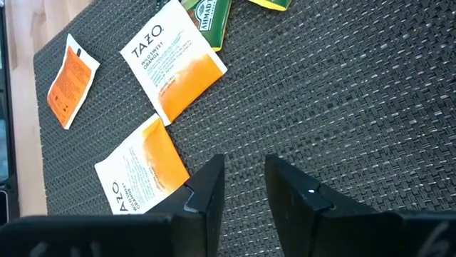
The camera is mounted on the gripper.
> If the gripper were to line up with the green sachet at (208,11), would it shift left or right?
left
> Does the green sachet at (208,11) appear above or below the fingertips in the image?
above
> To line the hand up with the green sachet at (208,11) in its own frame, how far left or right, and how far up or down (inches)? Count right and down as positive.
-0.9, -3.0
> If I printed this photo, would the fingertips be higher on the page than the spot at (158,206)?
yes
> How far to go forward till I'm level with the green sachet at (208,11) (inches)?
3.7
